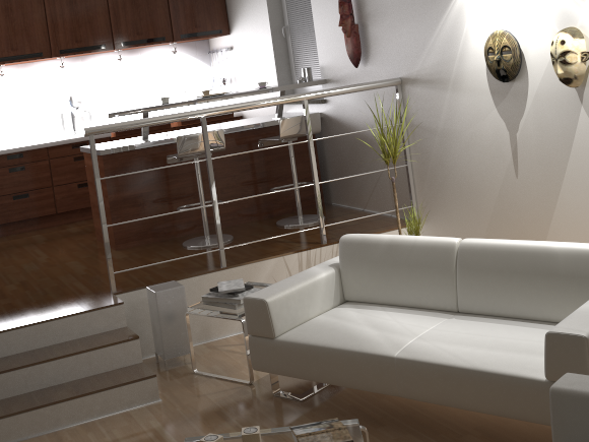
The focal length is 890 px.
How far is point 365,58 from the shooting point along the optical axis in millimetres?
6730

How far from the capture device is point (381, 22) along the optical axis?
6432 millimetres

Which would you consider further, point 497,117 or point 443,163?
point 443,163

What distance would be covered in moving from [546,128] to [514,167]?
40 cm

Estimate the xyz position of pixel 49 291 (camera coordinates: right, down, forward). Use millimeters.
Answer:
(-1613, 463, 5854)

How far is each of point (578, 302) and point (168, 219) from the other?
3.62 meters

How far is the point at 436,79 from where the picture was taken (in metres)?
6.01

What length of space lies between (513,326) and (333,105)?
3.37 meters

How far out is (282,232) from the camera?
6.80 meters

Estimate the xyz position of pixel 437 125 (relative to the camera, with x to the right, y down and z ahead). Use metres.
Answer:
(0.96, -0.65, 6.11)

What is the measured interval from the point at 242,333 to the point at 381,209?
164 cm

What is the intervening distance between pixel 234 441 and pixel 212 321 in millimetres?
2149

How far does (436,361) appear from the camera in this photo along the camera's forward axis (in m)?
4.07

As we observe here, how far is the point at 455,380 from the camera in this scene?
400cm

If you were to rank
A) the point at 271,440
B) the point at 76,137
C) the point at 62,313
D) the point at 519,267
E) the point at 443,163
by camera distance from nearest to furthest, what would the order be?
1. the point at 271,440
2. the point at 519,267
3. the point at 62,313
4. the point at 443,163
5. the point at 76,137

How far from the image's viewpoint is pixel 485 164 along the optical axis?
226 inches

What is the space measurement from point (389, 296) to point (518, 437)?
1.00 metres

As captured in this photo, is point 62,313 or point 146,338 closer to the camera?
point 62,313

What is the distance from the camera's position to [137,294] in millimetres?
5666

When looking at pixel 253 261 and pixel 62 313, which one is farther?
pixel 253 261

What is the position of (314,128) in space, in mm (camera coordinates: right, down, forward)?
(154, -712, 6875)

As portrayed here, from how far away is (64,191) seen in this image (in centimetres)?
832

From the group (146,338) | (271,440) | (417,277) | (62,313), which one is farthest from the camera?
(146,338)
